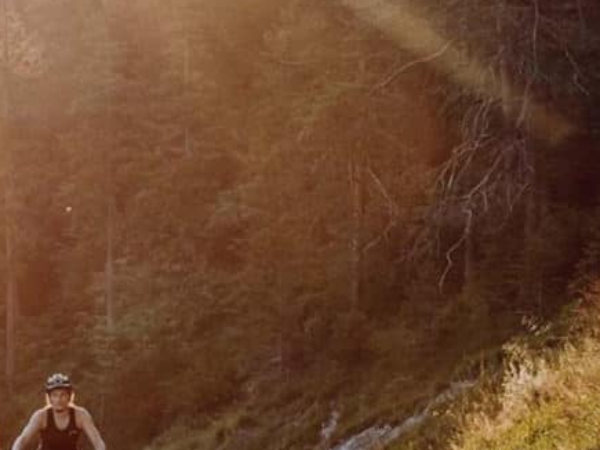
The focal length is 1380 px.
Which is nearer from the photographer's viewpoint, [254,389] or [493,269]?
[493,269]

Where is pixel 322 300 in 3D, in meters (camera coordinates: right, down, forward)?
(0.71, 2.43, 44.72)

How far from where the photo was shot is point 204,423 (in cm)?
4683

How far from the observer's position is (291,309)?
148ft

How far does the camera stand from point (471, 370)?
33.0 m

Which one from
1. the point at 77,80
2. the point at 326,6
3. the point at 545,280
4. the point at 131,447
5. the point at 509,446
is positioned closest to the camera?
the point at 509,446

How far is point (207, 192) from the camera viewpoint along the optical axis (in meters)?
62.4

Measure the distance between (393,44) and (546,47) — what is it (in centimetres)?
446

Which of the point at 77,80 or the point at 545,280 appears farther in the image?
the point at 77,80

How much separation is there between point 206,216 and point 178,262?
2436mm

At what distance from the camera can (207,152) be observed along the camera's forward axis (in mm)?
60979

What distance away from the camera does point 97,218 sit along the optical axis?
66.7m

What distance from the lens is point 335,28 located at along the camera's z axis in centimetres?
4205

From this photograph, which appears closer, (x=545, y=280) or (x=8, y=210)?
(x=545, y=280)

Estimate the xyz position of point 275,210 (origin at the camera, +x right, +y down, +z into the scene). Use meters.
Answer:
(-0.88, -0.51, 48.80)

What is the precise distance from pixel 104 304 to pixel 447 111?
1058 inches

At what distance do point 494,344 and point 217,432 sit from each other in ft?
40.1

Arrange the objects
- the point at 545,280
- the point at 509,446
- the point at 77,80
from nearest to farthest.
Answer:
the point at 509,446, the point at 545,280, the point at 77,80

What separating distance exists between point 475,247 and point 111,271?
83.1ft

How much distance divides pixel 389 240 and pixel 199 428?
9203 mm

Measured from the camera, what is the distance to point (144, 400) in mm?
53042

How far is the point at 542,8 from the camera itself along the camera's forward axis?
36575mm

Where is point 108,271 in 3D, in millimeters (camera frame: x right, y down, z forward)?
(-8760, 2111, 62618)
